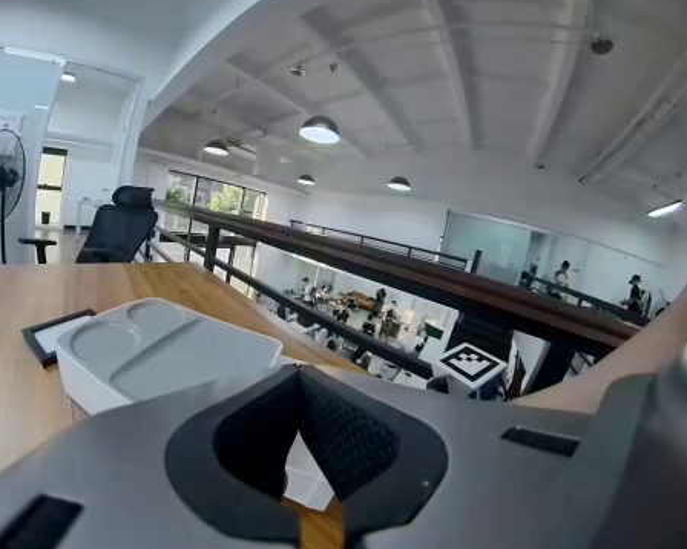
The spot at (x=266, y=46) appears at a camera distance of 238 centimeters.
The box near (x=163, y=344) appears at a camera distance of 23 centimeters.
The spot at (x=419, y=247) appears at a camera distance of 644 centimeters.
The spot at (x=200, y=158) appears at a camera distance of 451 centimeters.
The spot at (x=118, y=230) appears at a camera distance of 100 centimeters.
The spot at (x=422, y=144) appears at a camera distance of 558 centimeters.
